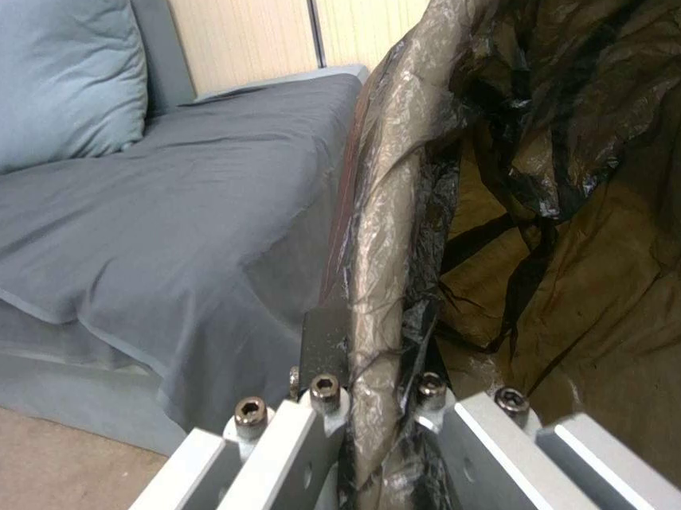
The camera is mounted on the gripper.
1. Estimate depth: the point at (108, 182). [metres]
It's 0.724 metres away.
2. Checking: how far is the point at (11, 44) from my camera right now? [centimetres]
The depth is 95.4 centimetres.
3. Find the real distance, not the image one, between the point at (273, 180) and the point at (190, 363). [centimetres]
It comes to 24.9 centimetres.
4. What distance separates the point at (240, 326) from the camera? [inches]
Its depth is about 17.6 inches.
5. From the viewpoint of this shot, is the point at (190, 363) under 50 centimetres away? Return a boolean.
true
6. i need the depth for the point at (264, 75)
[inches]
It's 42.4 inches away.
